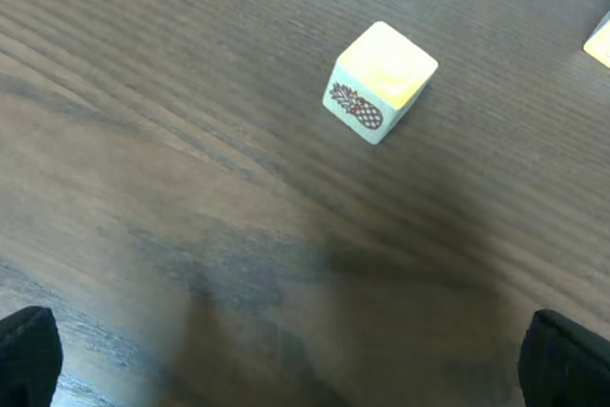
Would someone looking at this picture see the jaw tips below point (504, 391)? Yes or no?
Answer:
No.
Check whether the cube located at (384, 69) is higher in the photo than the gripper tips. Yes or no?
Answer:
Yes.
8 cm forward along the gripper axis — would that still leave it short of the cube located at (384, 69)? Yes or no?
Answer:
Yes
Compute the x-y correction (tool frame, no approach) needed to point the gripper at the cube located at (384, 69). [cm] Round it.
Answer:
You point straight at the cube located at (384, 69) after moving 4 cm to the right and 2 cm up.
